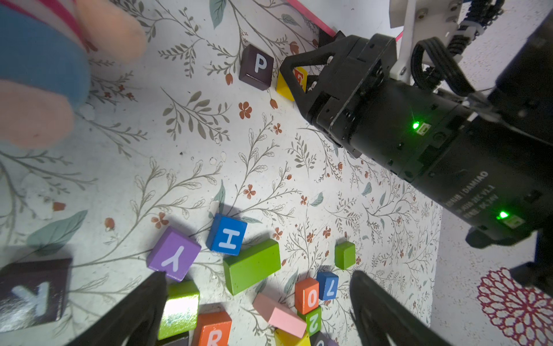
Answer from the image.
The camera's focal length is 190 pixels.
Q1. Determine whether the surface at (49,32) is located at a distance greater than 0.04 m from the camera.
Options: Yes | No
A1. Yes

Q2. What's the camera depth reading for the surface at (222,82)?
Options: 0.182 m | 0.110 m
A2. 0.182 m

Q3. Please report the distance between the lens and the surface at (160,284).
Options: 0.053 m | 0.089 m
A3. 0.089 m

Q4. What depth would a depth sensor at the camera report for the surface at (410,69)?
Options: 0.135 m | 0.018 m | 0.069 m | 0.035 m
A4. 0.135 m

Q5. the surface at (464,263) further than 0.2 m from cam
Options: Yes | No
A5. Yes

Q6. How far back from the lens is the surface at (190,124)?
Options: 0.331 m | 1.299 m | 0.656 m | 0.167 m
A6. 0.167 m

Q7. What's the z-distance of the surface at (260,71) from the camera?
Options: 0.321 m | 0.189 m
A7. 0.189 m

